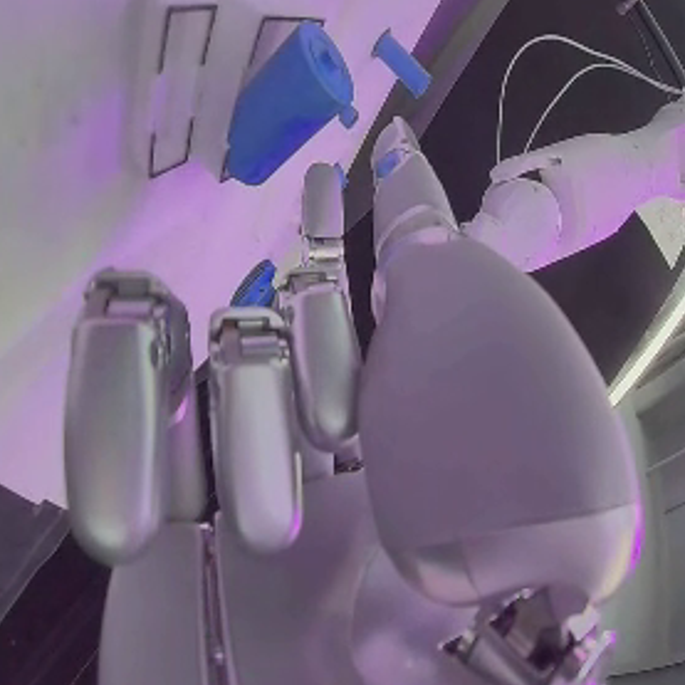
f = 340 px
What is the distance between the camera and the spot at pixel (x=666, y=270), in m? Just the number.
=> 0.79
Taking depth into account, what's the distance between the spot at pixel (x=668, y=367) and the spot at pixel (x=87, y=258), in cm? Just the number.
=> 414
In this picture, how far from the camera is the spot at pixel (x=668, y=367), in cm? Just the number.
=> 240
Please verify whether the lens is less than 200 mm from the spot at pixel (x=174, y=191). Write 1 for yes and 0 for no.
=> 1
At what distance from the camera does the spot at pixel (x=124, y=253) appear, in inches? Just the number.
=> 5
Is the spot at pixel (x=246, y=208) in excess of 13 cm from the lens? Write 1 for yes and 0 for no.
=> 1
